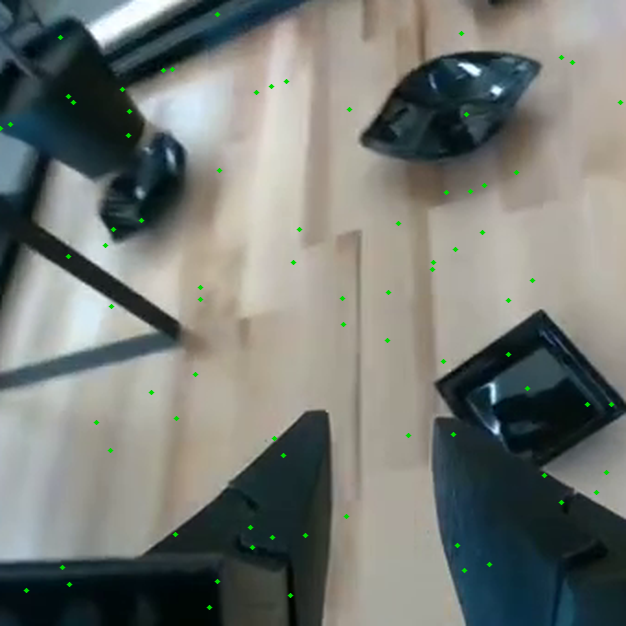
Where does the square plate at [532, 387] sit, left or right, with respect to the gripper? Right.
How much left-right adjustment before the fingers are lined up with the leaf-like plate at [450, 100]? Right: 2.3 inches.
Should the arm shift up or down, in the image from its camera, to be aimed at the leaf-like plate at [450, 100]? Up.
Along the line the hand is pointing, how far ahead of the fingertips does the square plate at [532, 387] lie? 5.8 inches.
